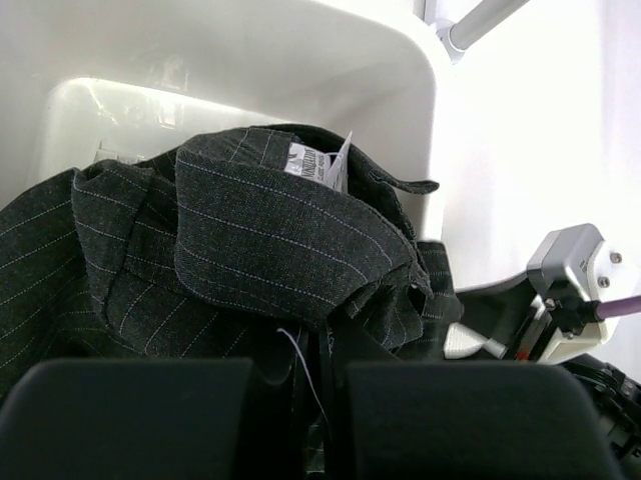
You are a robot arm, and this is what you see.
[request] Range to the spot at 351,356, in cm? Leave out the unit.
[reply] 8.2
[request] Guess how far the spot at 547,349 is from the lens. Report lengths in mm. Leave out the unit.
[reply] 220
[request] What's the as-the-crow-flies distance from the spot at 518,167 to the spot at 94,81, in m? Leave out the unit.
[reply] 0.419
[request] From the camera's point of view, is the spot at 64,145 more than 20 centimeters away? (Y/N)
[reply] Y
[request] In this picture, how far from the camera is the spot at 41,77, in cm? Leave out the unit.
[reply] 26.7
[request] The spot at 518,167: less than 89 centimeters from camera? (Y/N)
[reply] Y
